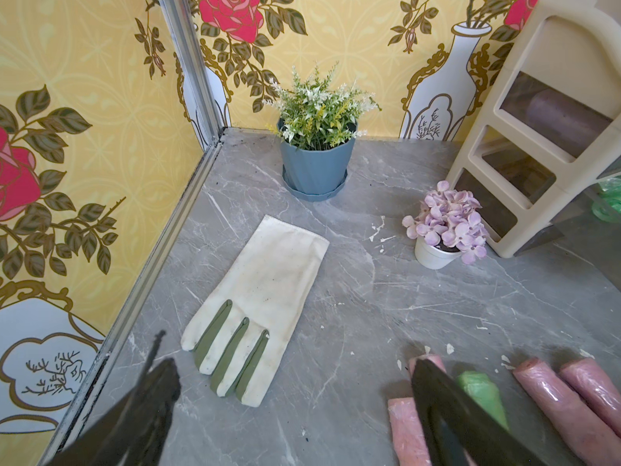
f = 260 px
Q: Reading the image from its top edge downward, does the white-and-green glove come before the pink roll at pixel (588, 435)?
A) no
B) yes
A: B
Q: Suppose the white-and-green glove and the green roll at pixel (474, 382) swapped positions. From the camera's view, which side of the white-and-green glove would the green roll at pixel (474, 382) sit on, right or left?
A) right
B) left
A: B
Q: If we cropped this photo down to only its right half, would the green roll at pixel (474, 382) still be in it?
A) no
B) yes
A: B
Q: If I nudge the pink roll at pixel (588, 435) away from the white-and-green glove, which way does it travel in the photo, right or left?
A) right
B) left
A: A
